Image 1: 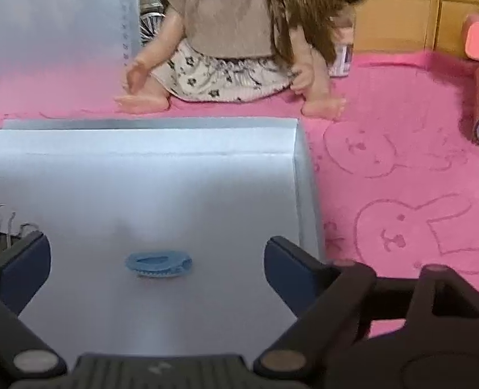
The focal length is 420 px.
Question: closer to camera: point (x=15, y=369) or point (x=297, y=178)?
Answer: Point (x=15, y=369).

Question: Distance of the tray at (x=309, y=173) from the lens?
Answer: 27.2 centimeters.

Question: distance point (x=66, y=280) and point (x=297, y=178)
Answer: 17.2 centimeters.

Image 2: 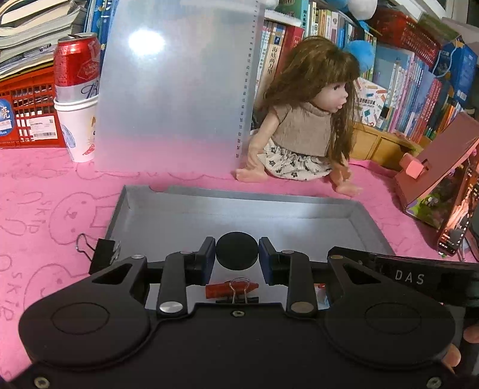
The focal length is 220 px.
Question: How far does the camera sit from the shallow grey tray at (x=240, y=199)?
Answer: 24.3 centimeters.

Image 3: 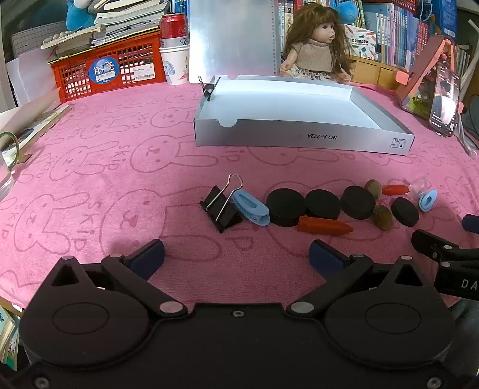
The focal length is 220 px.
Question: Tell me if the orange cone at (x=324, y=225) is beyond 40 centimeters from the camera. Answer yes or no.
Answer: No.

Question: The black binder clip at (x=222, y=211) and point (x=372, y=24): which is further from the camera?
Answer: Point (x=372, y=24).

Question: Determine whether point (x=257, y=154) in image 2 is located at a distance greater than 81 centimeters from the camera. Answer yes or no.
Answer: No.

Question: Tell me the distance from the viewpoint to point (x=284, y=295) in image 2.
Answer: 18.6 centimeters.

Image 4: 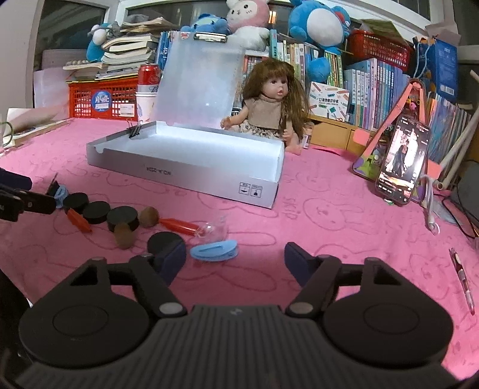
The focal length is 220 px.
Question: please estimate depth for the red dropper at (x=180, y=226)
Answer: 20.3 centimeters.

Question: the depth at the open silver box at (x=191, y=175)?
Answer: 26.9 centimeters.

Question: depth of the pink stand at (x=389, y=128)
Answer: 36.8 centimeters.

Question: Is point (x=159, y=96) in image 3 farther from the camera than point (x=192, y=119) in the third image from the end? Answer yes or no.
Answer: Yes.

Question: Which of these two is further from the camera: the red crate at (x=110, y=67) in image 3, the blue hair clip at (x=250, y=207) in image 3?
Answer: The red crate.

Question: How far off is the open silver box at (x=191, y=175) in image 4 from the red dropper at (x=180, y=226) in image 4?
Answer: 8.4 centimeters.

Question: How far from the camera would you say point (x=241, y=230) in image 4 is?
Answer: 22.4 centimeters.

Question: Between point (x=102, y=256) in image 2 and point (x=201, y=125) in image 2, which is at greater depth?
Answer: Point (x=201, y=125) in image 2.

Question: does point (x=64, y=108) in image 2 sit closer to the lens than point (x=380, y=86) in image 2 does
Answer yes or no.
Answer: Yes.

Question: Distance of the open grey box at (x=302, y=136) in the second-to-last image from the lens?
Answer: 24.4 centimeters.

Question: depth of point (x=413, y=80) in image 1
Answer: 42.5 centimeters.

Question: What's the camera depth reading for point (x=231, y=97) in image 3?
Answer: 37.9 centimeters.

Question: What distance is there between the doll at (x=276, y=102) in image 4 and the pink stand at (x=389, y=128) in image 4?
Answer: 27.8 centimeters.

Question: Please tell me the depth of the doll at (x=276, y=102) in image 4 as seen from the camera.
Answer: 51.6 centimeters.

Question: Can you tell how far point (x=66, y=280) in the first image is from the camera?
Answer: 24.2 centimeters.

